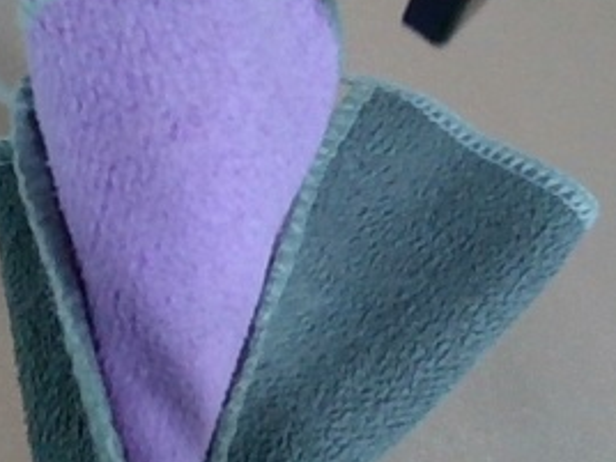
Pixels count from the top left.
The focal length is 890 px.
- depth of the surface at (449, 180)
Give it in millimeters.
- about 189mm
- What's the distance from my viewpoint to the surface at (201, 316), in millimeters?
- about 165mm
- Looking at this photo, what's the depth of the towel near (182, 272), in millimeters?
- about 162mm
- distance from the towel near (182, 272) to the surface at (401, 139), in millimeters?
- about 58mm
